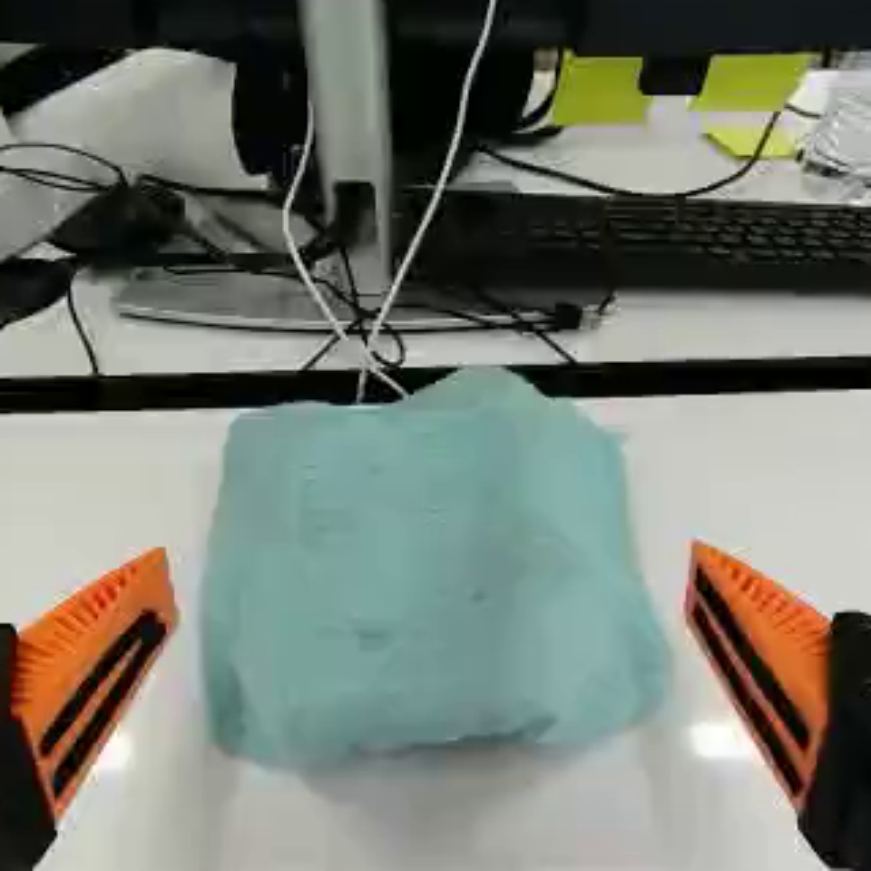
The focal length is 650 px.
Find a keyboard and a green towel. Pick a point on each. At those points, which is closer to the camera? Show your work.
Keyboard: at (496, 238), depth ≈ 44.9 cm
Green towel: at (423, 572), depth ≈ 26.1 cm
Comparison: 26.1 < 44.9
Closer: green towel
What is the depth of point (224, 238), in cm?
49.4
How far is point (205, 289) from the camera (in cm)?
44.1
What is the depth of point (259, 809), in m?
0.23
